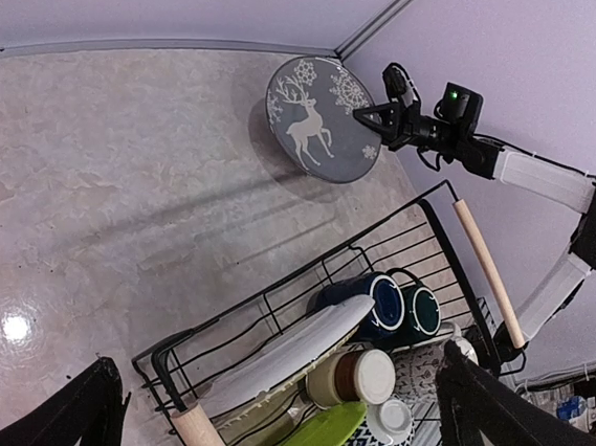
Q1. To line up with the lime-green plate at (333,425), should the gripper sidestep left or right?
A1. right

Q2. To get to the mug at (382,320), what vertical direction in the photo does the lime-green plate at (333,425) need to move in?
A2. up

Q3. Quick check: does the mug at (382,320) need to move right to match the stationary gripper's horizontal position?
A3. no

